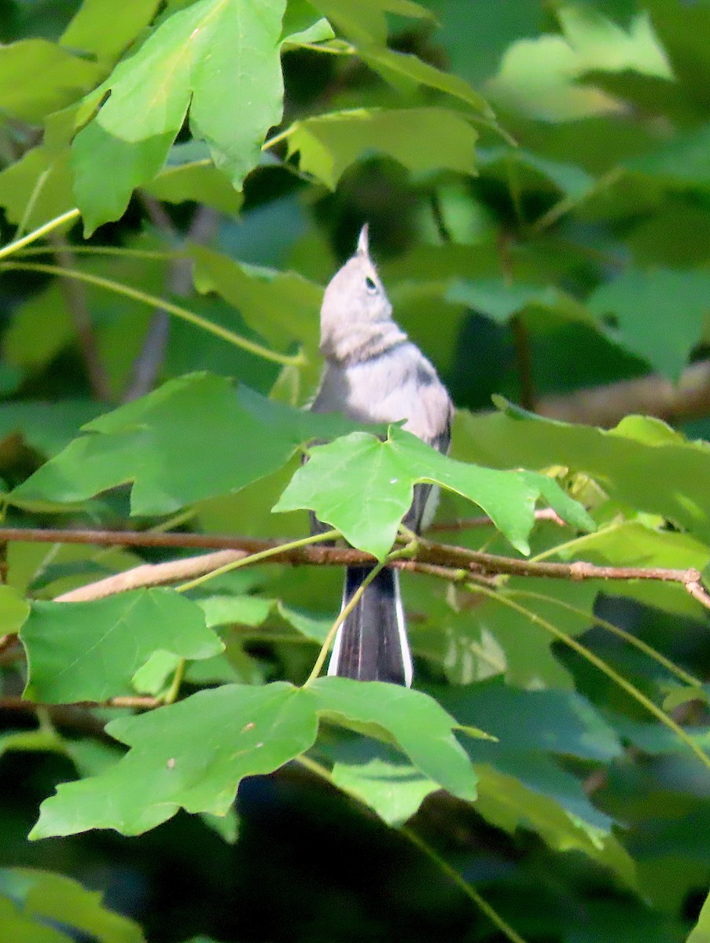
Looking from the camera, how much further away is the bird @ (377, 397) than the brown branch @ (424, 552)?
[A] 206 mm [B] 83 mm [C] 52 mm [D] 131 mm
D
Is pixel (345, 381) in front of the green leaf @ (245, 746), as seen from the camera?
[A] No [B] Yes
A
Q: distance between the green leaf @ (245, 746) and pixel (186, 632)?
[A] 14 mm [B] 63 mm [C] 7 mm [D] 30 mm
D
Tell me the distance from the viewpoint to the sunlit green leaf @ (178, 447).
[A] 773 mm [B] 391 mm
B
